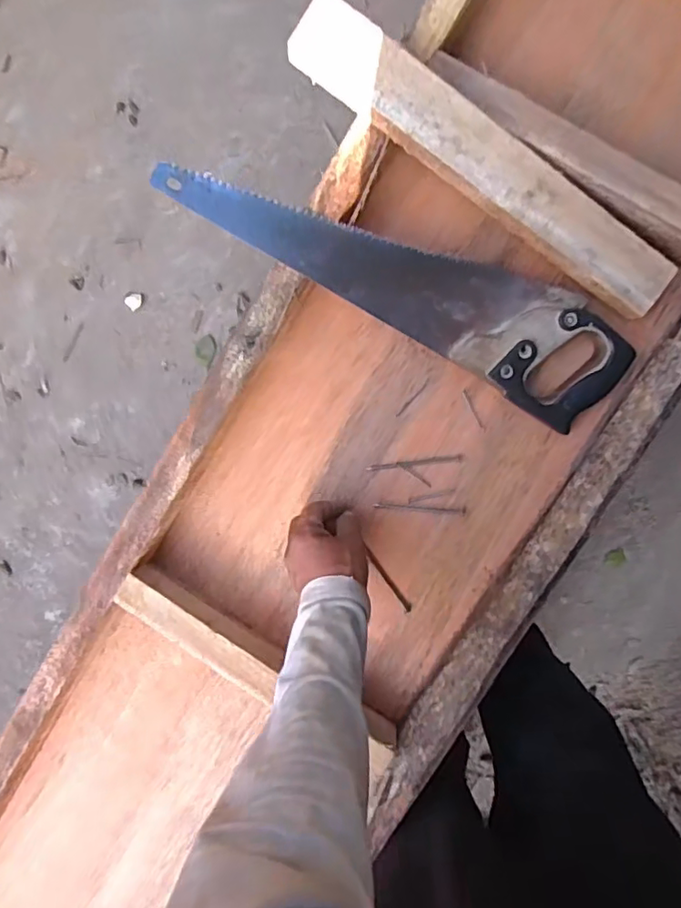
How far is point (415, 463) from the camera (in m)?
0.62
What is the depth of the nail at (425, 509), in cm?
62.4
